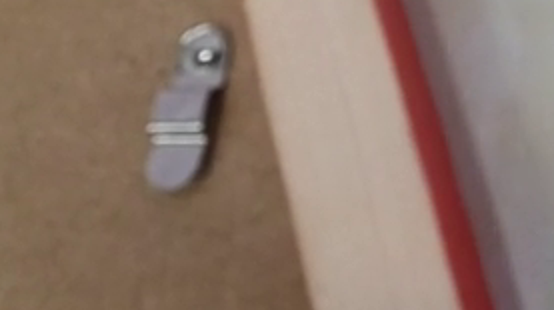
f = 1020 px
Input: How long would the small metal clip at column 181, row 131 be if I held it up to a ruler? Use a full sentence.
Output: At its longest, the small metal clip at column 181, row 131 measures roughly 2.5cm.
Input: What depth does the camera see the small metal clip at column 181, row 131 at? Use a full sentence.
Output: Relative to the camera, the small metal clip at column 181, row 131 sits at a depth of 14.3cm.
